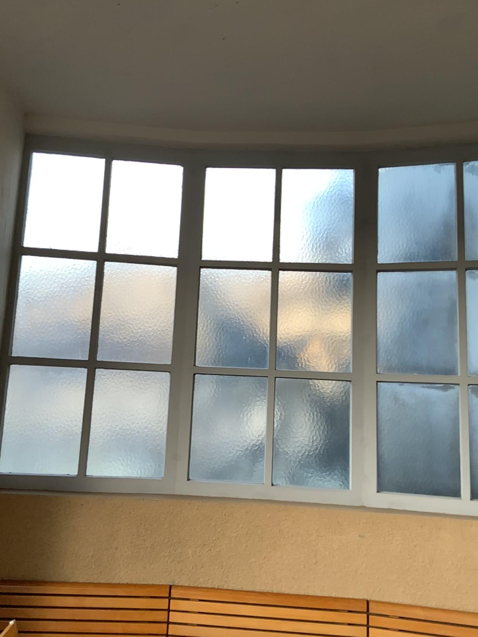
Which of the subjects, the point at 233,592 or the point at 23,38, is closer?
the point at 23,38

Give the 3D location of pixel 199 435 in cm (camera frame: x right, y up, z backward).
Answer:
(-24, -73, -375)

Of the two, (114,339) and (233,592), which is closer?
(233,592)

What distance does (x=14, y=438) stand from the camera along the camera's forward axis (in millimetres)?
3643

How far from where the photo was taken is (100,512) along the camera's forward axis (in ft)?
11.4

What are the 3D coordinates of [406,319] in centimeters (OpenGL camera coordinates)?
(103, -1, -371)

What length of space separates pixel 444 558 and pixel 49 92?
3.42m

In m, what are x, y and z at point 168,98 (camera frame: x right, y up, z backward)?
(-0.41, 1.27, -3.45)

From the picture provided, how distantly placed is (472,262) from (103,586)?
284 centimetres

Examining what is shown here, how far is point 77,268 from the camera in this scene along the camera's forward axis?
3867mm

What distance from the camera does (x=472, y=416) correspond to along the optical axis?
3.49 m

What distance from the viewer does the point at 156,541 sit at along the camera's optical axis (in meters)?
3.47

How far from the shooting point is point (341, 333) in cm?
379

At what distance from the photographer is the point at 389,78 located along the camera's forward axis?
3.16 m

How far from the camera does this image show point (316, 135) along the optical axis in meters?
3.81

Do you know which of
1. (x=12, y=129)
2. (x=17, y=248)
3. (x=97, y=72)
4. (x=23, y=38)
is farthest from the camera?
(x=17, y=248)

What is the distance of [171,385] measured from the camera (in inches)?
150

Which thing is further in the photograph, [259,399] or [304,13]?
[259,399]

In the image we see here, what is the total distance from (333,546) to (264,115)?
2540 millimetres

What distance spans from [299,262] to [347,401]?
0.93 m

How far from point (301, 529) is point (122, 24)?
2.82m

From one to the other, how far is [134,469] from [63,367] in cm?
77

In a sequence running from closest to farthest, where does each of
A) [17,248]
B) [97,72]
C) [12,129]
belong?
1. [97,72]
2. [12,129]
3. [17,248]
